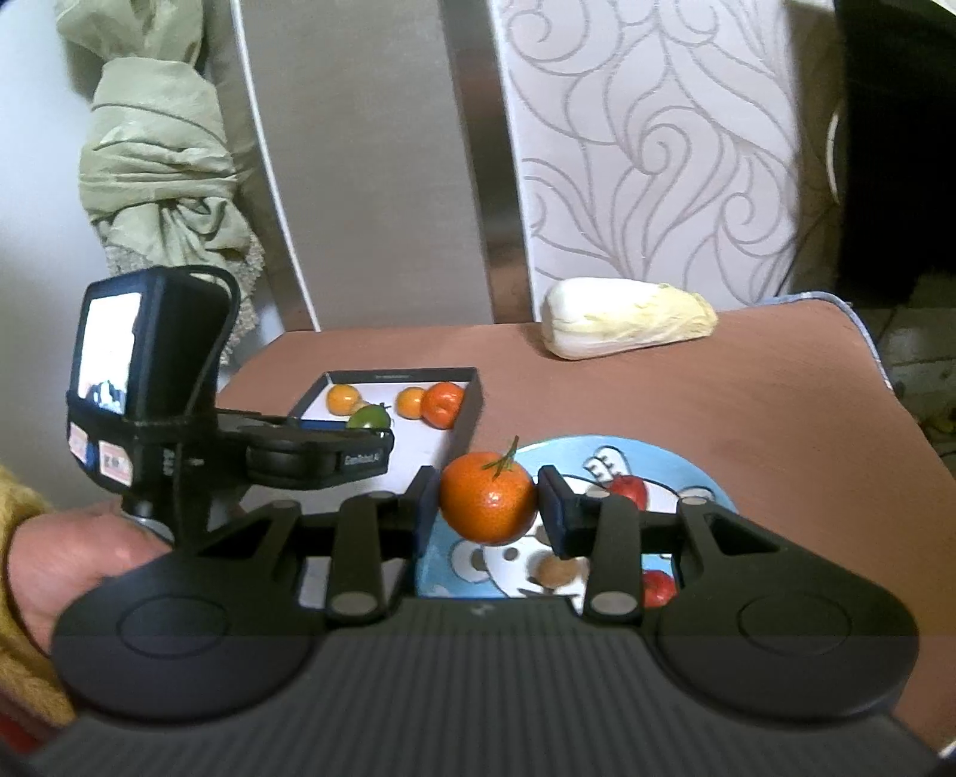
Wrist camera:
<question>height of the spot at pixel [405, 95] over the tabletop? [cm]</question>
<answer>About 30.3 cm.</answer>
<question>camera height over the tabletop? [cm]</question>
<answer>About 25.7 cm.</answer>
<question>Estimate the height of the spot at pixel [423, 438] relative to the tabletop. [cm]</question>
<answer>About 0.0 cm.</answer>
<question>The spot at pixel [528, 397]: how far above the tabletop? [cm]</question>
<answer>About 0.0 cm.</answer>
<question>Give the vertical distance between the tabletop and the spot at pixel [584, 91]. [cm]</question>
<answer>About 27.9 cm.</answer>
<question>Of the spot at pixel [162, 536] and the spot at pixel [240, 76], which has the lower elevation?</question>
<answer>The spot at pixel [162, 536].</answer>
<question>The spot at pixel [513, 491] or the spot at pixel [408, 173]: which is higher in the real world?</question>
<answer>The spot at pixel [408, 173].</answer>
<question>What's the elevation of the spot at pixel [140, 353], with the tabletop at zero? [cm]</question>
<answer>About 22.0 cm.</answer>
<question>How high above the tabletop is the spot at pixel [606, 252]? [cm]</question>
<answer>About 5.1 cm.</answer>
